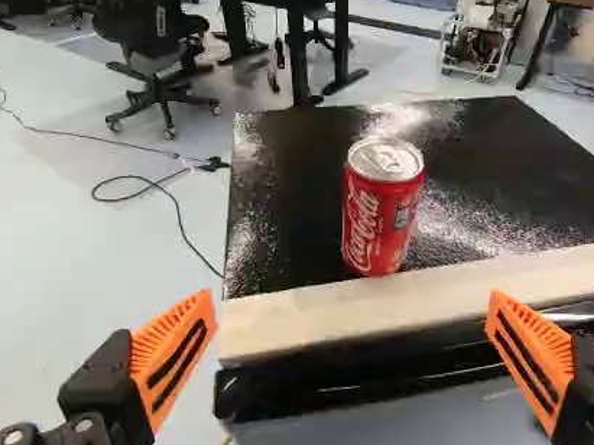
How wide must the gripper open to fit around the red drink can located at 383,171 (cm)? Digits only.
5.6

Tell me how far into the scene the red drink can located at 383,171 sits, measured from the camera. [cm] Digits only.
24.3

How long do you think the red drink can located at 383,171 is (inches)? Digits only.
4.6

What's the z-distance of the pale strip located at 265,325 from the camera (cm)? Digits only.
26.8

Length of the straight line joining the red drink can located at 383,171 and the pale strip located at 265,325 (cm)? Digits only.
14.9

